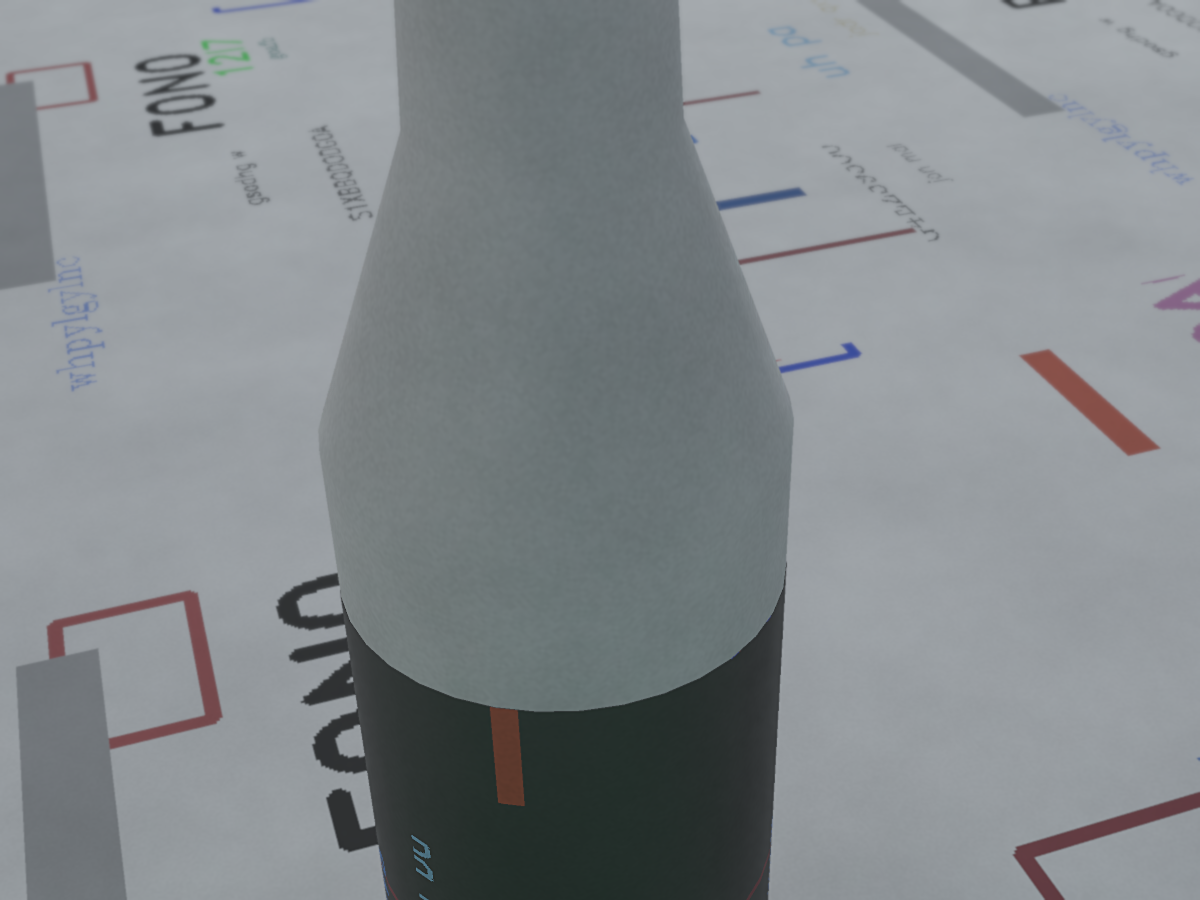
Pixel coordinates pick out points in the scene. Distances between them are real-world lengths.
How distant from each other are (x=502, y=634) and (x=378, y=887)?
149 millimetres

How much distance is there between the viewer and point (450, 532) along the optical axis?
17.7 centimetres

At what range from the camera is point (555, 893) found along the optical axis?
0.681 ft

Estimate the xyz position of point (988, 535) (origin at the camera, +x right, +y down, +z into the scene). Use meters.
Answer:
(0.099, 0.022, 0.401)

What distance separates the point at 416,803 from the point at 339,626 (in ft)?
0.57

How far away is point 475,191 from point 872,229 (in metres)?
0.39

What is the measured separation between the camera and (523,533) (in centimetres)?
17.5

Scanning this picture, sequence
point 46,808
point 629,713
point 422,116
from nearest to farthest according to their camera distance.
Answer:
point 422,116 < point 629,713 < point 46,808

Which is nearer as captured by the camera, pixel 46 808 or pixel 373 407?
pixel 373 407

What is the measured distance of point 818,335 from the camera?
0.48m

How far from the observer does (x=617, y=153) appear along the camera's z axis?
0.17 metres

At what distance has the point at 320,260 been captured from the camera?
1.748ft

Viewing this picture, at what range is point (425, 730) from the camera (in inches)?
7.79

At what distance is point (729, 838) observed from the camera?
215mm

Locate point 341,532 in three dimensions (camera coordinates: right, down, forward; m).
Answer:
(-0.032, 0.010, 0.193)

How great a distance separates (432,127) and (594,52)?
0.064ft

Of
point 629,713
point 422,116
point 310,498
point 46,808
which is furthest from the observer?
point 310,498

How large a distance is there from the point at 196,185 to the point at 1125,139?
34.9 cm

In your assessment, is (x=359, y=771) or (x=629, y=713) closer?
(x=629, y=713)

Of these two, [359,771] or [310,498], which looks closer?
[359,771]

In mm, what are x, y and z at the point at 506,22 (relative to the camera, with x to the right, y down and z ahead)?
(-9, -42, 156)

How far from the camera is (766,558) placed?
19.5 cm
